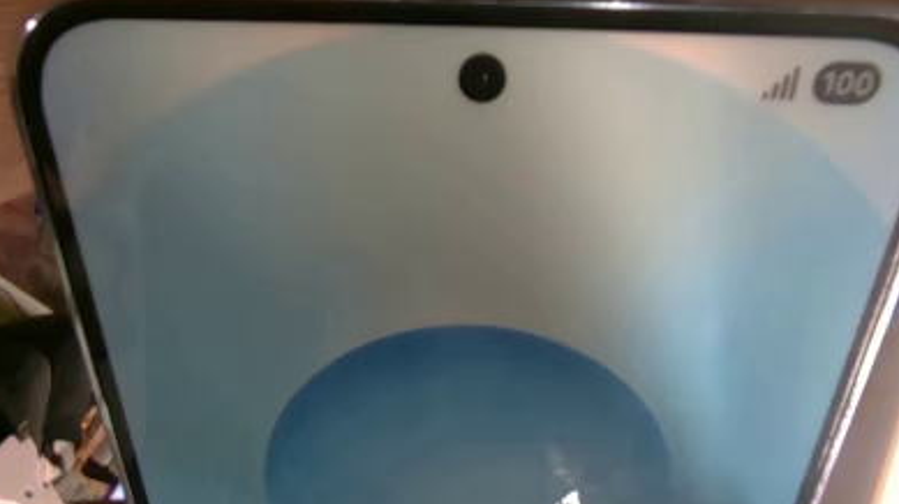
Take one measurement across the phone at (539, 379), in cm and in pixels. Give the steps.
Real size ≈ 6.9 cm
Endpoints: (95, 379), (860, 379)
Apparent size = 860 − 95 = 765 px
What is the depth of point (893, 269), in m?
0.060
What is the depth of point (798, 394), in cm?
6.6
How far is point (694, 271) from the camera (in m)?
0.061
